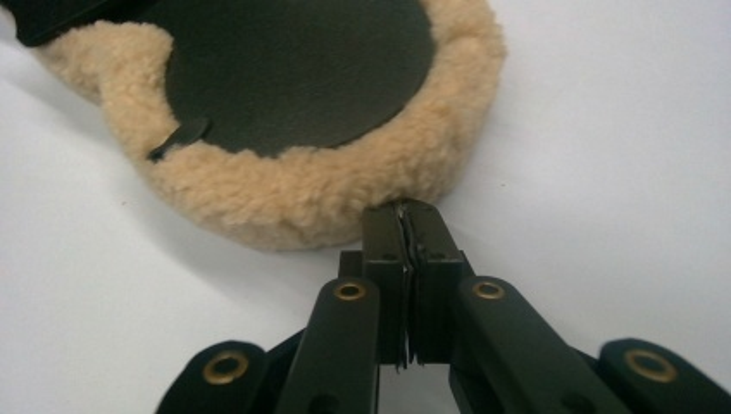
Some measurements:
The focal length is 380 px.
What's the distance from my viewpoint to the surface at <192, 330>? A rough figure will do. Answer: About 11 cm.
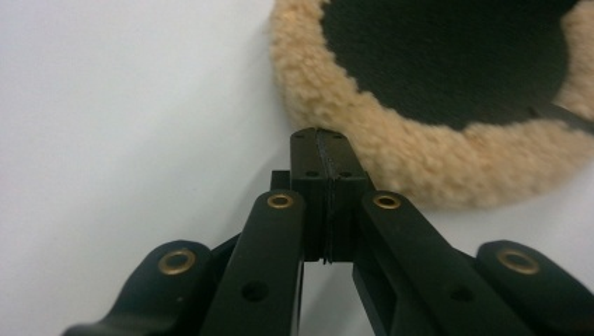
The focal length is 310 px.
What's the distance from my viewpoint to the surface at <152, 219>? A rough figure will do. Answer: About 11 cm.
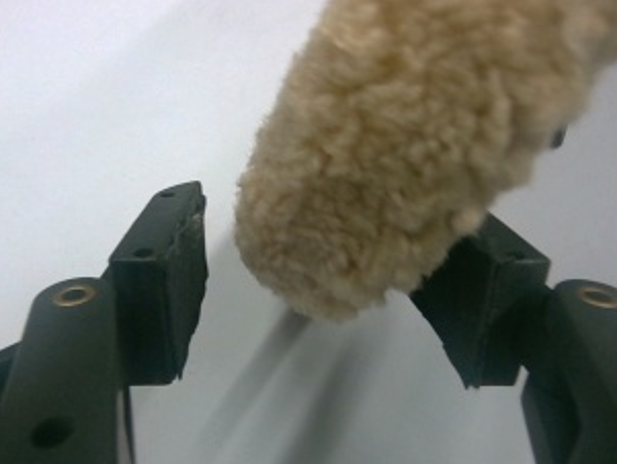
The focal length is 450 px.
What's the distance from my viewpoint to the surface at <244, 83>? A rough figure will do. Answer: About 20 cm.
